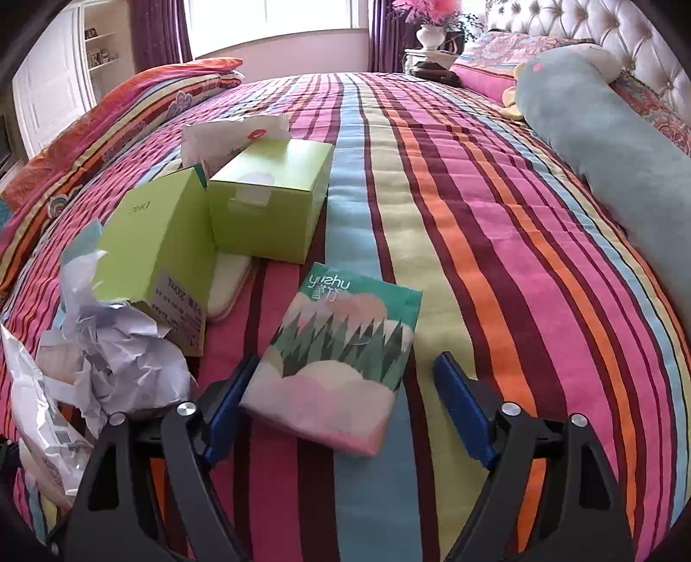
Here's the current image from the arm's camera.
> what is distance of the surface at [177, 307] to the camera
9.9 cm.
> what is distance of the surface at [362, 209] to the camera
19.6 cm.
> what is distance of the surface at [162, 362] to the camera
7.8 cm.
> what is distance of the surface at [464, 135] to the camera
31.6 cm.
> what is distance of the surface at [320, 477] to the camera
8.7 cm.
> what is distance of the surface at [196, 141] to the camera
16.3 cm.
